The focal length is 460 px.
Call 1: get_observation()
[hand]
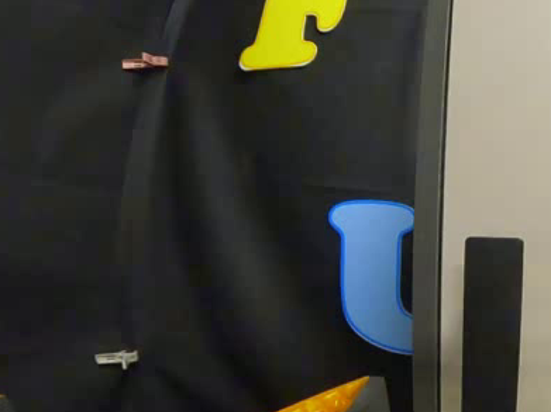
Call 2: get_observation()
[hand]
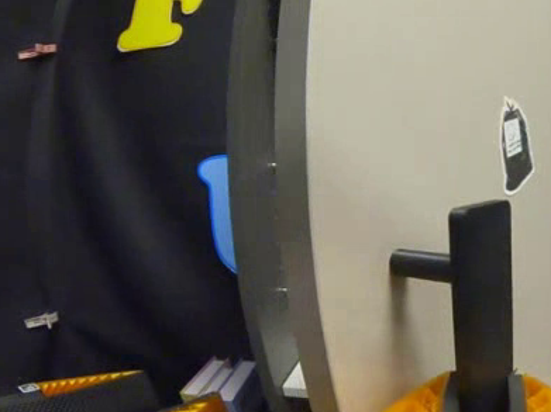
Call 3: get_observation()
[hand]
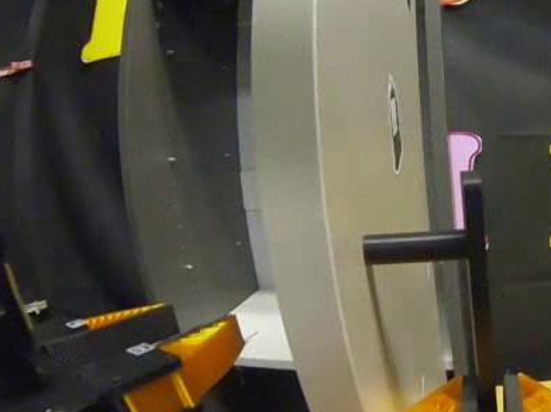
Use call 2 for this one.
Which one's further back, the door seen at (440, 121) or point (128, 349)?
point (128, 349)
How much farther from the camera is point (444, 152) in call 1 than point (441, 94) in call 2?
8.7 centimeters
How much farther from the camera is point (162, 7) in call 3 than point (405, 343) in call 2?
35.1 centimeters
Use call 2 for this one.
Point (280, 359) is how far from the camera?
40.0 centimeters
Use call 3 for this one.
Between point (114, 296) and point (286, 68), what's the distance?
106.2 centimeters
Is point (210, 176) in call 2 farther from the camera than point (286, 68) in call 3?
yes
